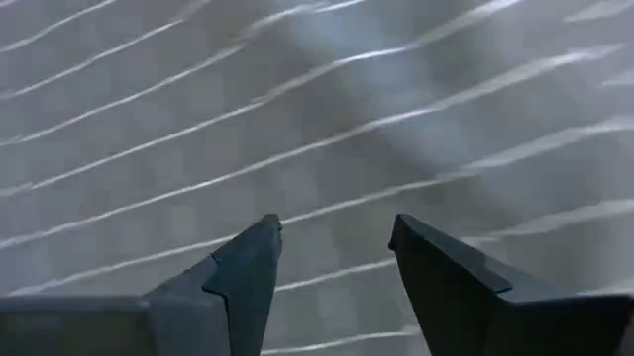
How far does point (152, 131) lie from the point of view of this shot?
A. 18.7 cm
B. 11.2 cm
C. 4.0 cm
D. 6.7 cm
A
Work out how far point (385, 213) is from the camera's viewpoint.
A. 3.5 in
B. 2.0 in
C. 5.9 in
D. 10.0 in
C
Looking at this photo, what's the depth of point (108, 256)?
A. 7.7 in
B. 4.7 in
A
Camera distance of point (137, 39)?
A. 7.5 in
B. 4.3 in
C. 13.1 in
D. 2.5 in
A
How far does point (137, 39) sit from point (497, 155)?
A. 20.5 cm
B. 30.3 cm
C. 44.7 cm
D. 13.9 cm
A
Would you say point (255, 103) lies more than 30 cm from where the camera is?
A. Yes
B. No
B
